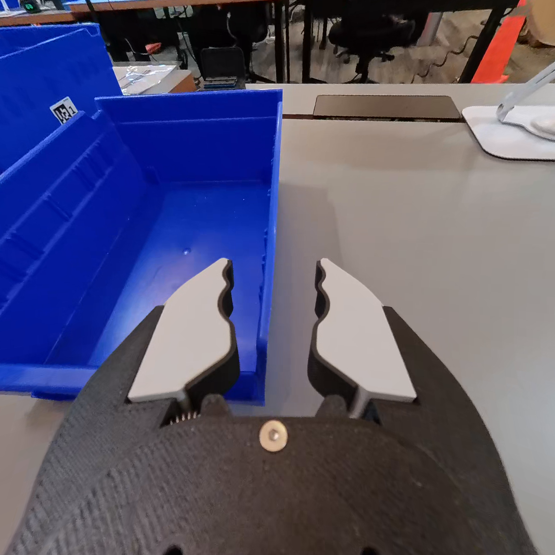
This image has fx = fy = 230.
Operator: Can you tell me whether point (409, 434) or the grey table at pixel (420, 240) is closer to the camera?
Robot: point (409, 434)
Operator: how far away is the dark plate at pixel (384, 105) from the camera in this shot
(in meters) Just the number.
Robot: 0.446
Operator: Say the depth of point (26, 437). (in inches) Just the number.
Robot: 6.7
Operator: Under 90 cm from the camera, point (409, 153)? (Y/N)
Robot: Y.
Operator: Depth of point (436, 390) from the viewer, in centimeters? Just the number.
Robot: 6.3
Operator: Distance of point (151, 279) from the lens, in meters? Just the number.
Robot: 0.240
